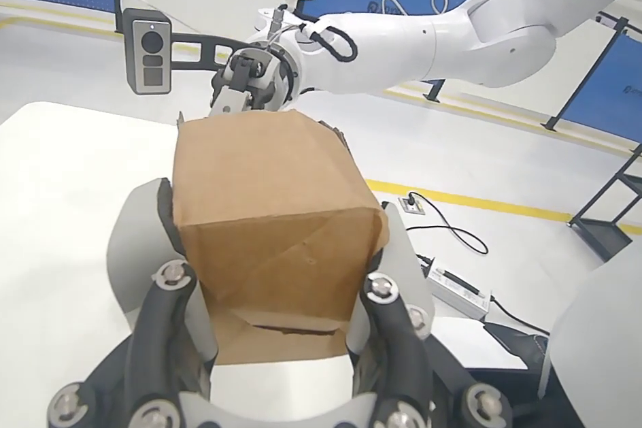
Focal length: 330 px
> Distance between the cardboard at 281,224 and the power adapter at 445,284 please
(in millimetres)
1313 millimetres.
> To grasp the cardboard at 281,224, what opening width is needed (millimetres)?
63 millimetres.
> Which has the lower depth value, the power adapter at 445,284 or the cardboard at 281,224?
The cardboard.
